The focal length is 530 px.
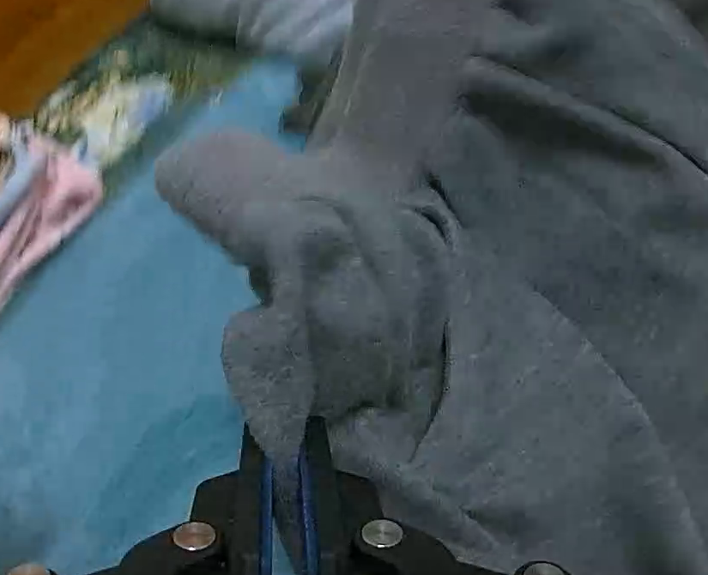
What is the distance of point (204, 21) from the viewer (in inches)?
23.82

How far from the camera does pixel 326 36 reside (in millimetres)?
514

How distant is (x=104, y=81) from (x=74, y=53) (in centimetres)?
22.7

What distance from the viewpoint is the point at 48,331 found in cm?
41.9

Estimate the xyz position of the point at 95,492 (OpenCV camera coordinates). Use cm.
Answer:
(-16.9, 13.8, 30.4)

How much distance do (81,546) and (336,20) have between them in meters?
0.528

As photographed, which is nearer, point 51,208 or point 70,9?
point 51,208

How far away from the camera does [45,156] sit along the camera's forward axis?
0.471 m

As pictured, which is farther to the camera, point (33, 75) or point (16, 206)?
point (33, 75)

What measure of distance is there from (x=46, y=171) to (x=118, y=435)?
327mm

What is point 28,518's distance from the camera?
0.301 metres

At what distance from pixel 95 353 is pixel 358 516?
0.365m

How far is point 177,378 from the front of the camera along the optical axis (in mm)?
344

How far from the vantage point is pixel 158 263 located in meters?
0.426

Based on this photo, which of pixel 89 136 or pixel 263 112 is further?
pixel 89 136

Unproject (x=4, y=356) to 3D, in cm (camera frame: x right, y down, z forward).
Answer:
(-33.0, 6.6, 42.0)

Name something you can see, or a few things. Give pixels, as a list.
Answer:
- grey fleece garment (552,257)

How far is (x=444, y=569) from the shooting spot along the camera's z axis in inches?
2.65
